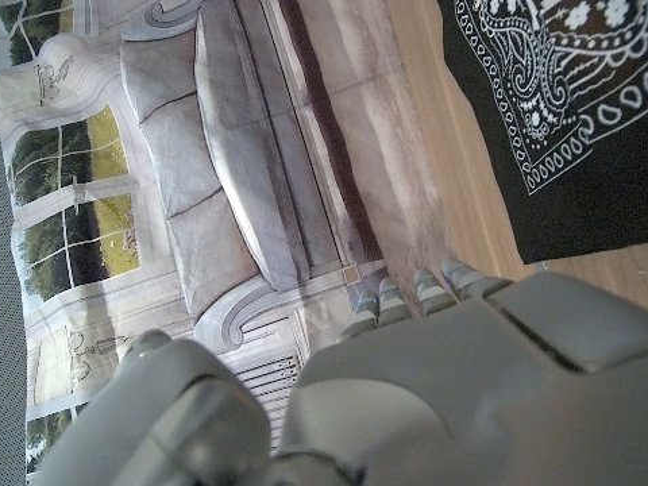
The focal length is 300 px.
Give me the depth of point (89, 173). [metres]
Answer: around 0.649 metres
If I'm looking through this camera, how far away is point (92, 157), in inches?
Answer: around 26.2 inches
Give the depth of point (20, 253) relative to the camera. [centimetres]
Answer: around 63.7 centimetres
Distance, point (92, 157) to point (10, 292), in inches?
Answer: around 38.9 inches
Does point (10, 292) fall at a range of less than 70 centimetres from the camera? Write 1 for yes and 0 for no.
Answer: 0
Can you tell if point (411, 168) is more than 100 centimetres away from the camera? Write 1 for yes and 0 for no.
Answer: 0
